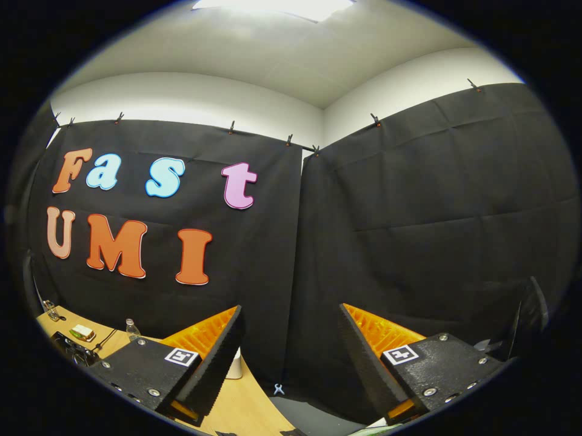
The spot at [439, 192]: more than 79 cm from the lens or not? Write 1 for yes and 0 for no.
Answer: 0
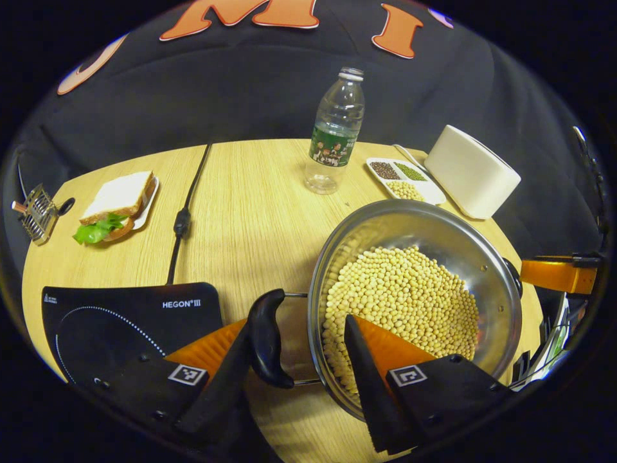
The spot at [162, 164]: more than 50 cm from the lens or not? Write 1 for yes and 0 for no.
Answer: 0
